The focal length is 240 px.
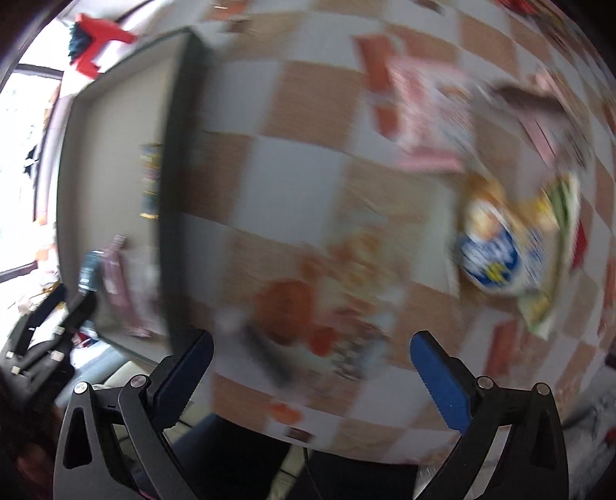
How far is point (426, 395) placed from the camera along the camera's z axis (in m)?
0.145

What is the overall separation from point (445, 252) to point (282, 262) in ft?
0.307

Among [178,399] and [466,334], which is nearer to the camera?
[178,399]

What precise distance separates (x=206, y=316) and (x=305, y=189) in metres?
0.114

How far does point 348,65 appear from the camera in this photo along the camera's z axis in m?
0.096

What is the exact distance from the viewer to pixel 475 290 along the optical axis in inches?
4.62

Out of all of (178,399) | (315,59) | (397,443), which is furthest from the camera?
(397,443)

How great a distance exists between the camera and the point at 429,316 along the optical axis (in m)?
0.127

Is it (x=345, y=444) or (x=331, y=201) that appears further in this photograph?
(x=345, y=444)

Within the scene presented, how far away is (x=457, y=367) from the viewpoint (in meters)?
0.068

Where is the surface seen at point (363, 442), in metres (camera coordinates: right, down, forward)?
(0.051, 0.166, 0.167)

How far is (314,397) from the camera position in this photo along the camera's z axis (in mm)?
161

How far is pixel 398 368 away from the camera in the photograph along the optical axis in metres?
0.143

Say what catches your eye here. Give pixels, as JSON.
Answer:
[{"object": "blue-and-white snack bag", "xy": [496, 250]}, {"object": "box", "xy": [169, 153]}]

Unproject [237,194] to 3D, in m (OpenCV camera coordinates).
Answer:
(-0.041, -0.040, 0.130)

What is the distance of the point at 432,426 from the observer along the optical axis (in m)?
0.150

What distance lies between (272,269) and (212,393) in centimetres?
14.3

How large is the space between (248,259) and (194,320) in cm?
7.3
